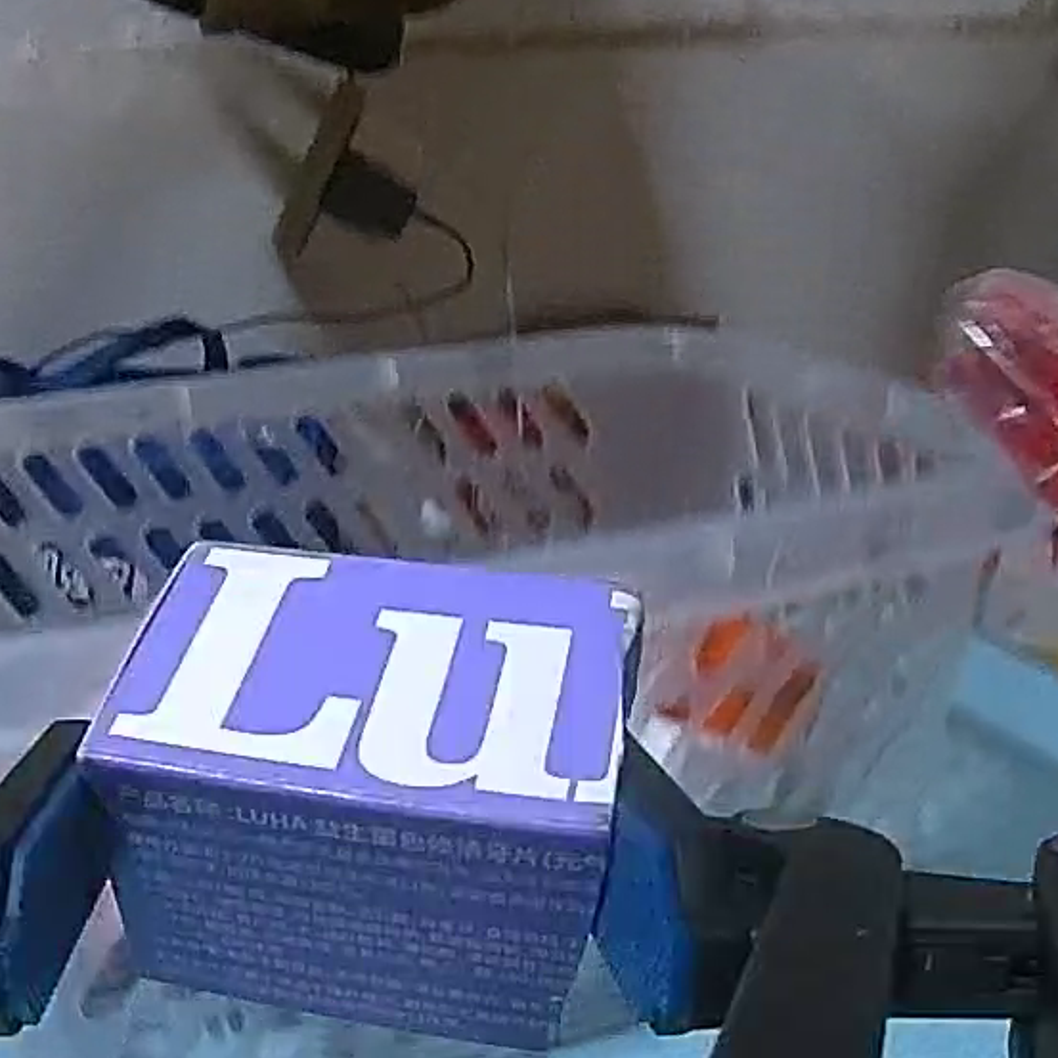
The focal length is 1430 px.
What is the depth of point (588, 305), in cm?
118.7
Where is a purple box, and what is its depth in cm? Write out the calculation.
Position in the image: (349, 768)
Endpoints: (83, 744), (609, 822)
Size in pixels = √((609 − 83)² + (822 − 744)²) = 532 px
Real size ≈ 5.0 cm
Distance = focal length × real size ÷ size in pixels = 1430 × 5.0 ÷ 532 = 13.4 cm
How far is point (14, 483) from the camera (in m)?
0.399
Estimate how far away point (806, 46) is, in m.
1.192
